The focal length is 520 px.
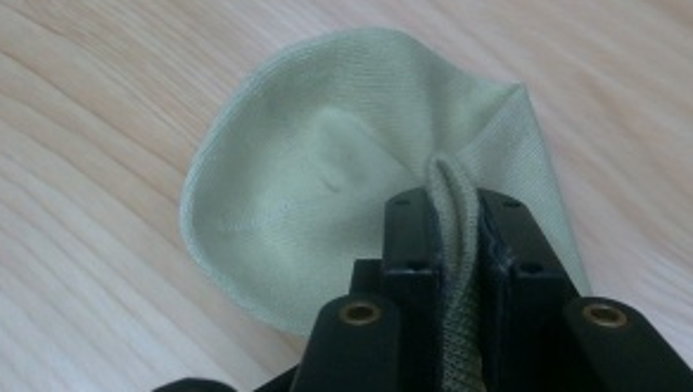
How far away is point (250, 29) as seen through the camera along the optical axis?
0.552ft

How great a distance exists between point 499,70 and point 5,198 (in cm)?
14.7

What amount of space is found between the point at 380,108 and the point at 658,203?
0.306ft

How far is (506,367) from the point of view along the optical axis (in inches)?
2.85

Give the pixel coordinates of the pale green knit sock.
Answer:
(338,181)

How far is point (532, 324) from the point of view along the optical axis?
7.2cm

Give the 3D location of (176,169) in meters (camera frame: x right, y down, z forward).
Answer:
(-0.048, -0.007, 0.153)

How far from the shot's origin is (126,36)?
0.169 m

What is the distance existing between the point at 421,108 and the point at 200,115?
78mm

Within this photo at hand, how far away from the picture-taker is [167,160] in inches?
6.06

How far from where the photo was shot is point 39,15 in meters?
0.173

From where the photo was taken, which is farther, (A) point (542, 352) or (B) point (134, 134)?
(B) point (134, 134)

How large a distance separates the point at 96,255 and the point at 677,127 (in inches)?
6.84

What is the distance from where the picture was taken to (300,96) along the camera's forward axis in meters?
0.109

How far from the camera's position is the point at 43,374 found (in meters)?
0.135

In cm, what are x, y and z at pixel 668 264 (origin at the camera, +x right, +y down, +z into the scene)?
(9.1, 1.9, 13.6)
